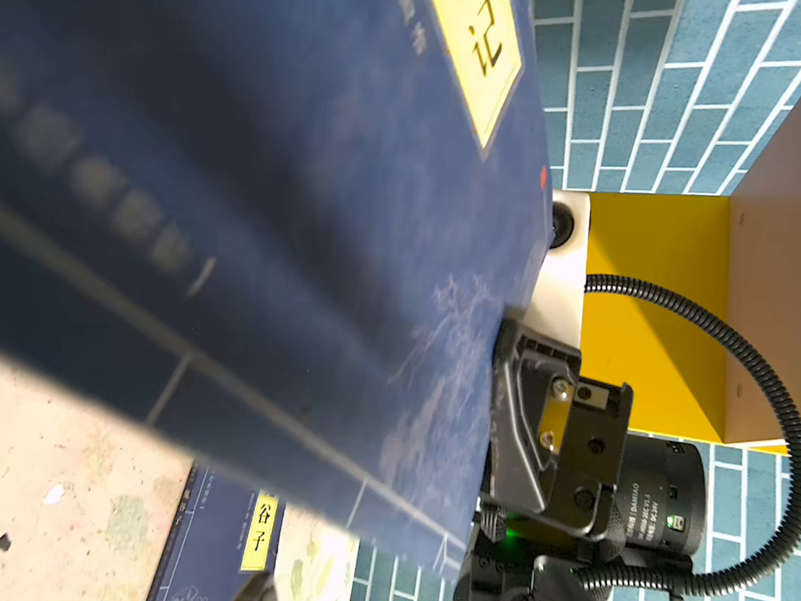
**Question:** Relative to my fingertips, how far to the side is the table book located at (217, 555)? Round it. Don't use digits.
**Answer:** sixteen centimetres left

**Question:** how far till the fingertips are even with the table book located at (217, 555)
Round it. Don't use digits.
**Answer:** twenty-one centimetres

